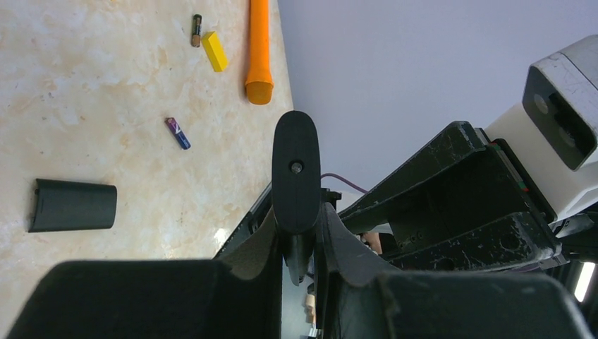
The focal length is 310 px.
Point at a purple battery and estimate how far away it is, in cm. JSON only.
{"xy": [173, 125], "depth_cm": 35.5}
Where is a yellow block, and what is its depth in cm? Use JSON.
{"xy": [210, 42], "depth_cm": 41.8}
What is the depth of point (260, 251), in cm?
9.2
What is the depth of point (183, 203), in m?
0.381
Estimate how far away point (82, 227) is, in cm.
25.1
